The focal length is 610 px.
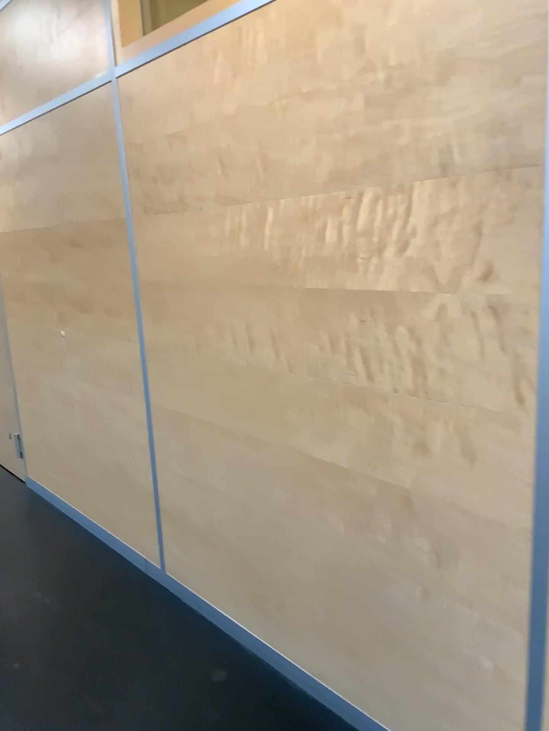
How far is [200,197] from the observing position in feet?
6.44

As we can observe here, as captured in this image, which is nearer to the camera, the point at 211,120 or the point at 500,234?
the point at 500,234

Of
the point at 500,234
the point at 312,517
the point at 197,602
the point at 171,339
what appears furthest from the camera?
the point at 197,602

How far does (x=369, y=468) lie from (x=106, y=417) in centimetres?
159

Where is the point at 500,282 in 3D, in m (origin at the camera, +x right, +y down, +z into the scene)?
(0.46, -0.15, 1.24)

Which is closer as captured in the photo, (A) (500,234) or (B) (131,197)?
(A) (500,234)

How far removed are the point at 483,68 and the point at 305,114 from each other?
0.50 m

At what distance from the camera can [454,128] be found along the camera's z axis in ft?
4.10

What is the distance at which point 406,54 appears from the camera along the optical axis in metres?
1.30

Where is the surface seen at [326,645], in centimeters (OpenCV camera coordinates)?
(16, 89, 187)

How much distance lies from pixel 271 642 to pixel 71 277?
182 cm

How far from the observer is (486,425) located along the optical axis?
1.32 m

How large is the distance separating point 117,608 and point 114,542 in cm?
53

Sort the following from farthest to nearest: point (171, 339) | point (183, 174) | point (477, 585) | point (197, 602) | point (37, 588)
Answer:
point (37, 588) → point (197, 602) → point (171, 339) → point (183, 174) → point (477, 585)

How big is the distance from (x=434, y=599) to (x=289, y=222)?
1052mm

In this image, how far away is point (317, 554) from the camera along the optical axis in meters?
1.83

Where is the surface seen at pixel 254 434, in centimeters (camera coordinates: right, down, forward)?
(-6, 25, 196)

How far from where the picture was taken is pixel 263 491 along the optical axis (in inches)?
78.0

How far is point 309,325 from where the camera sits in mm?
1688

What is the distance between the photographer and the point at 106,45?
7.44 feet

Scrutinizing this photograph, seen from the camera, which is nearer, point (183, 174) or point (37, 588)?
point (183, 174)

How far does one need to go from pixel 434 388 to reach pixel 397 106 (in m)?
0.64

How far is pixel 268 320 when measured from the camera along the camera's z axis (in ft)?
5.95
